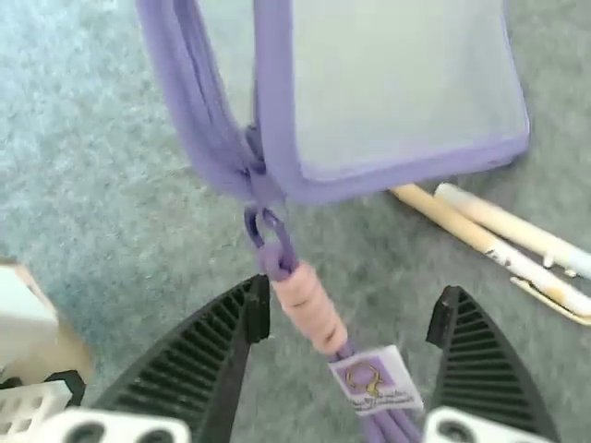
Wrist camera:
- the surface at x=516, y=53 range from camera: 26.5 centimetres
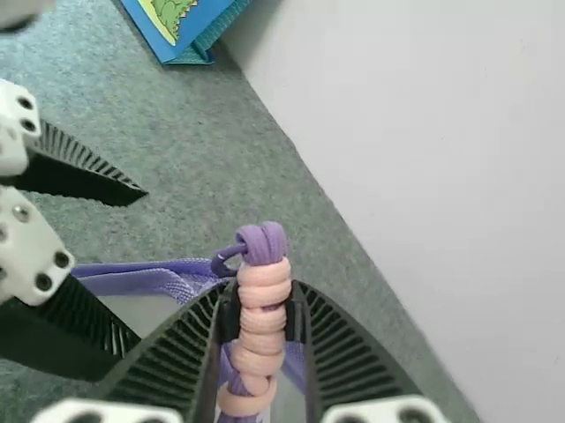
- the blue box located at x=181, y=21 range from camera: 51.5 centimetres
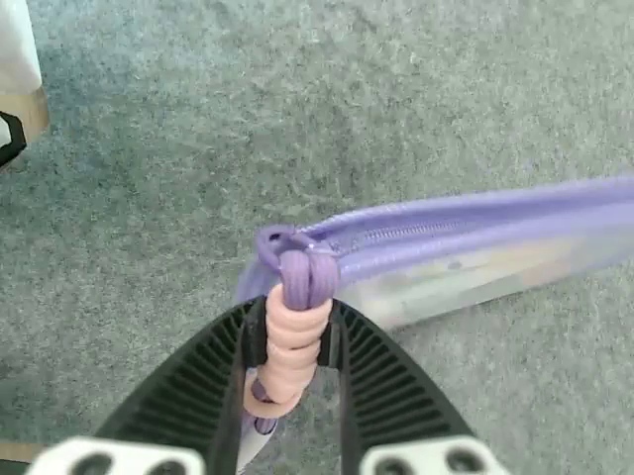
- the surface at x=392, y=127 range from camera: 28.6 centimetres
